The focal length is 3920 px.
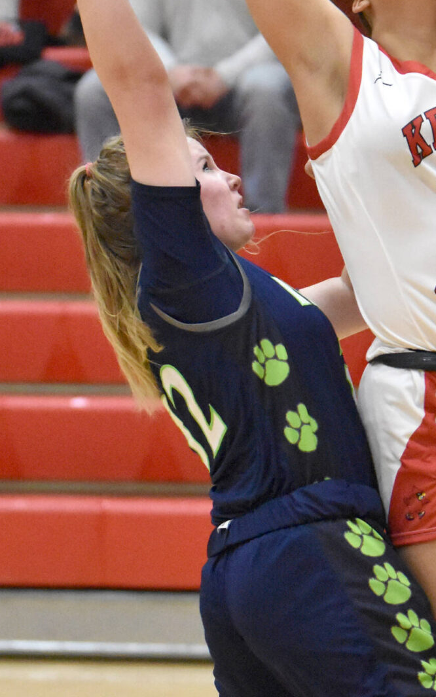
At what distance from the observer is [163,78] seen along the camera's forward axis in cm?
515

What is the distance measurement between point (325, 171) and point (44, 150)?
390 inches

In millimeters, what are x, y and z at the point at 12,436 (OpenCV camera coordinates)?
(-710, 305, 13542)

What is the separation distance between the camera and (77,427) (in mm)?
13459

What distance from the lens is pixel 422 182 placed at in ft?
17.3

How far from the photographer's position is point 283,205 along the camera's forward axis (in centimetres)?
1426

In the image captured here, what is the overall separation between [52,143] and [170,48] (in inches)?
23.9

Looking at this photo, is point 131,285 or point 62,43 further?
point 62,43

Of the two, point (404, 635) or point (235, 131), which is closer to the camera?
point (404, 635)

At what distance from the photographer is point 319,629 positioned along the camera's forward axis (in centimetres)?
489

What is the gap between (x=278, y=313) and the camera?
205 inches

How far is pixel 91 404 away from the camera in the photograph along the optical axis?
1347cm

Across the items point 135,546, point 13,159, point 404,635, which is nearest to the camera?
point 404,635

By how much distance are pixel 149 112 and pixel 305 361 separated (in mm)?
390

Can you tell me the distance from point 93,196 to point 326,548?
716 millimetres

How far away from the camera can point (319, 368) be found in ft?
17.0

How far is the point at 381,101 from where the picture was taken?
5.35 m

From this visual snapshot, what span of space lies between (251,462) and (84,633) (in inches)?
309

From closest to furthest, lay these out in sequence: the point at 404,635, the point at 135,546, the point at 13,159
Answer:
the point at 404,635 → the point at 135,546 → the point at 13,159

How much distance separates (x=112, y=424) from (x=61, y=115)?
2154 millimetres

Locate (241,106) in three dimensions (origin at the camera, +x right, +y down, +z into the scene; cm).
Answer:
(9, -88, 1417)

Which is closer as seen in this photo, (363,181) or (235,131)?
(363,181)

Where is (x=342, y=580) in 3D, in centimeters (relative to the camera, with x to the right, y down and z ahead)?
(16, 29, 492)
